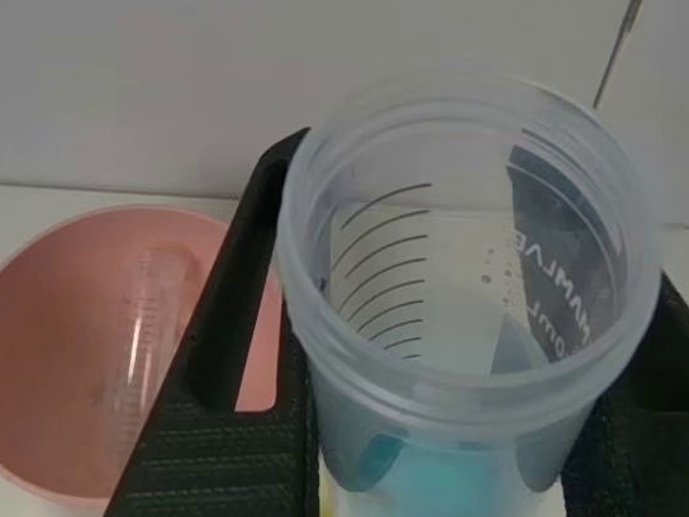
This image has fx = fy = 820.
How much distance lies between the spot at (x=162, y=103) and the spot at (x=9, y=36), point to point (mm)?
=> They're about 83 millimetres apart.
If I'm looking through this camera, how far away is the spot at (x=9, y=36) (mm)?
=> The depth is 402 millimetres.
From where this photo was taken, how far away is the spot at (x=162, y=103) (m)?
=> Somewhere near 0.439 metres.
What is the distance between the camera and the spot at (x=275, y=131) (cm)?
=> About 45.6 centimetres from the camera.
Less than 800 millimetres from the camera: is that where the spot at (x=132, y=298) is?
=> Yes
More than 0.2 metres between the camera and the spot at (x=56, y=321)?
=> Yes
